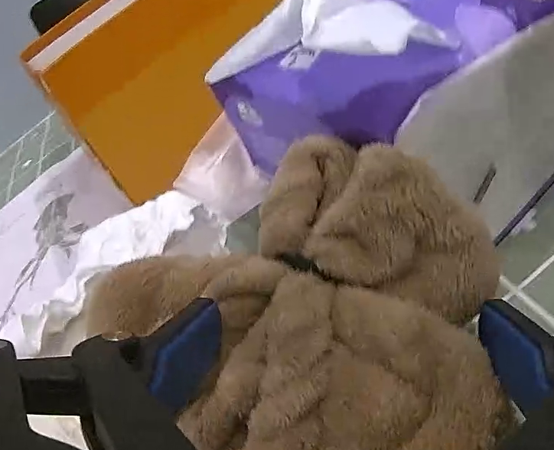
### How far does the spot at pixel (x=210, y=28) lie from the point of view of this shot? Measure in inches. Answer in JSON.
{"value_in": 13.4}

### Is the spot at pixel (x=186, y=249) or is the spot at pixel (x=461, y=253) the farther one from the camera? Answer in JSON.
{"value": "spot at pixel (x=186, y=249)"}

### Is the spot at pixel (x=364, y=216) nearer than 3.8in to the camera or not? Answer in JSON.
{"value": false}

### depth from camera for the spot at pixel (x=458, y=322)
Measure in inches. Answer in JSON.
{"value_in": 5.8}

### How far is it from the spot at pixel (x=186, y=249) over to the spot at pixel (x=210, y=28)? Measure in inches. Answer in JSON.
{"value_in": 6.7}

### How far would I have to move to get from the spot at pixel (x=461, y=253) to the spot at pixel (x=458, y=322) in a straight line? Measure in inches. Answer in JSON.
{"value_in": 0.7}

### If I'm looking through this camera, how far away is the spot at pixel (x=362, y=269)? Measure in inches. Answer in JSON.
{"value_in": 5.9}

### Determine the distance from the spot at pixel (x=364, y=216) to the spot at pixel (x=362, y=269). Measure in inches. Answer in JSON.
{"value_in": 0.6}

